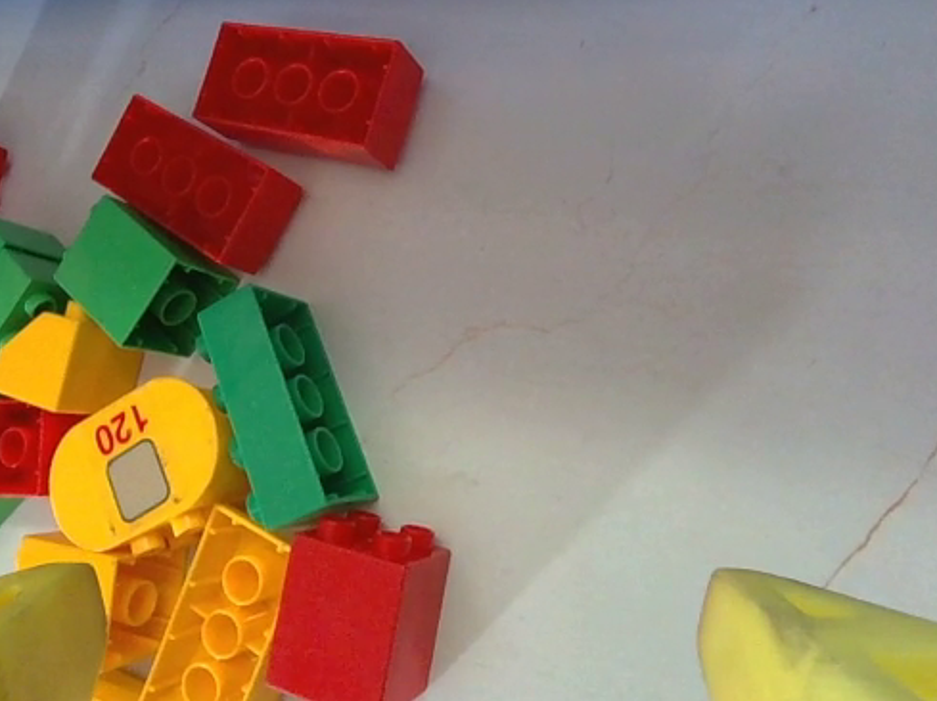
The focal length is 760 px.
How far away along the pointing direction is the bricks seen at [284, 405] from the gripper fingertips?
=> 96 millimetres
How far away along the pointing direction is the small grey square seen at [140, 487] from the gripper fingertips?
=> 98 millimetres
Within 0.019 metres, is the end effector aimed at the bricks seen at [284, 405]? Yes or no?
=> no
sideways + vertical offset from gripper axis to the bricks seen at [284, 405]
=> 30 millimetres to the left, 32 millimetres down
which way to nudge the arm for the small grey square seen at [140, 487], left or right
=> left
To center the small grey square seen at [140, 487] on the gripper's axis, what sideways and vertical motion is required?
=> 72 millimetres to the left, 60 millimetres down
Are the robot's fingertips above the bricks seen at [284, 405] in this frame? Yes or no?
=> no
